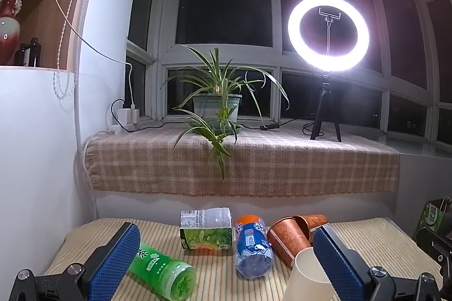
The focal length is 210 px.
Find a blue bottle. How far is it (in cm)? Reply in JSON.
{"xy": [252, 251], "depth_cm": 30.9}
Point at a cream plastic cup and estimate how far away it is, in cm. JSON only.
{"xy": [307, 286], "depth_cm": 21.1}
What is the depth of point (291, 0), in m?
0.971
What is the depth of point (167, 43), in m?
1.047
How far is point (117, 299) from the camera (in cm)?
24.8
